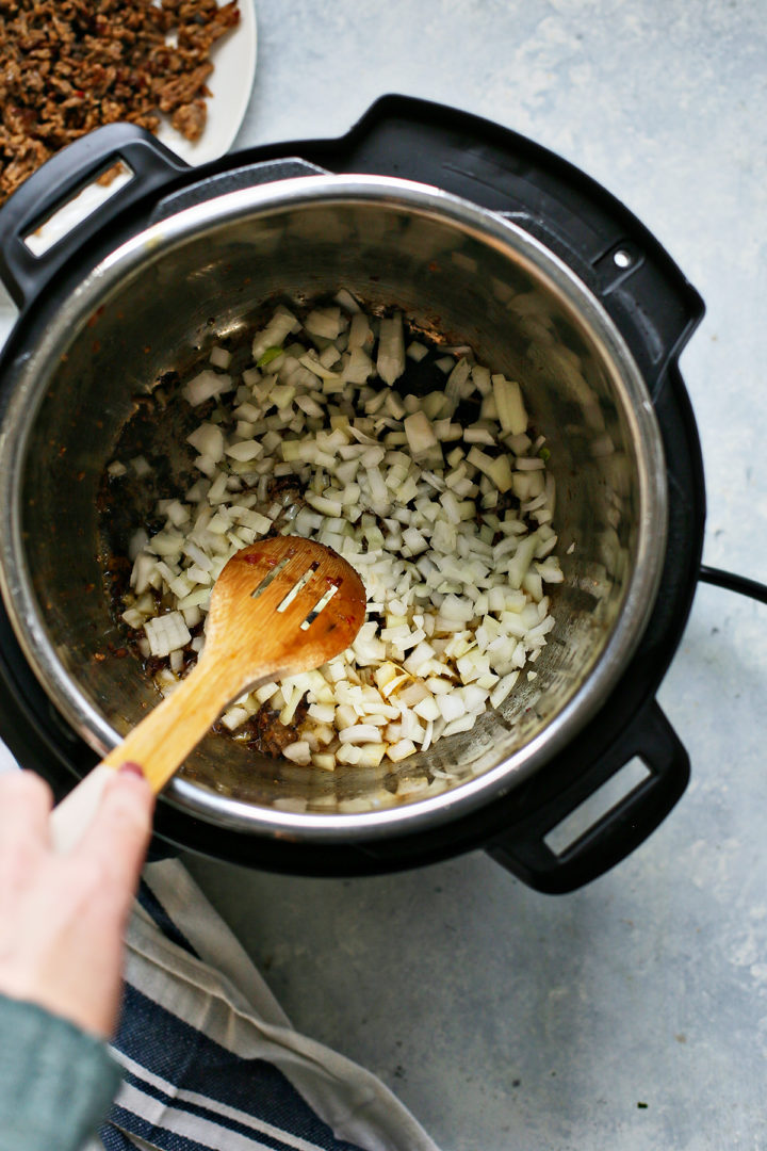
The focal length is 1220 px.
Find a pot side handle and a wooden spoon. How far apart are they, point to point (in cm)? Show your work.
Pot side handle: pixel (610, 824), depth: about 46.7 cm
Wooden spoon: pixel (234, 658), depth: about 45.3 cm
Offset across the image: about 15.6 cm
Depth offset = 46.7 - 45.3 = 1.4 cm
Total distance = sqrt(offset across the image^2 + depth offset^2) = sqrt(15.6^2 + 1.4^2) = 15.7 cm
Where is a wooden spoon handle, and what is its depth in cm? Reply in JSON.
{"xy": [146, 748], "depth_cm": 39.5}
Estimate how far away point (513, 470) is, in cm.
53.8
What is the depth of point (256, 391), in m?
0.536
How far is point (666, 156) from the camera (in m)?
0.592
